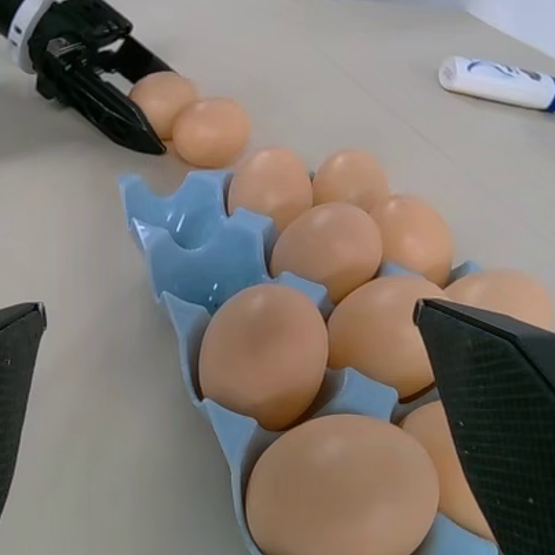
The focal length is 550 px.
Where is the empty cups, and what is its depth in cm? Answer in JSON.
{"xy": [186, 234], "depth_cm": 26.8}
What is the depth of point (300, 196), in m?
0.26
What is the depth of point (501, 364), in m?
0.08
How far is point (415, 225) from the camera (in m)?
0.24
